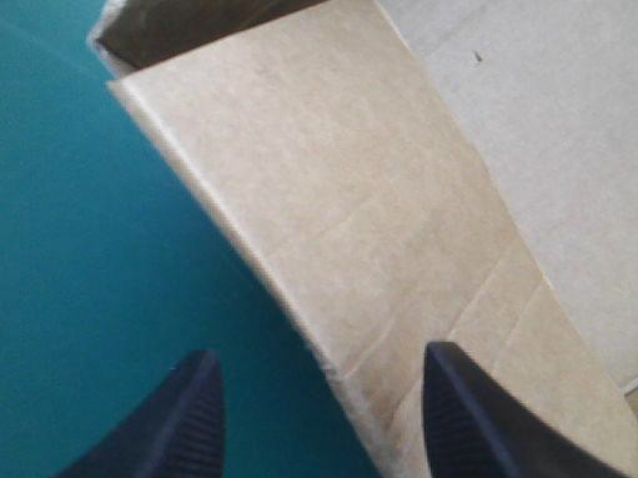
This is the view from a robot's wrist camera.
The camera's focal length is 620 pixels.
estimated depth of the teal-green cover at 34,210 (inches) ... 9.4
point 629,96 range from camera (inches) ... 8.9
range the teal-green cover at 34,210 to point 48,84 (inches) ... 1.9
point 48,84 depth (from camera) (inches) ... 9.1
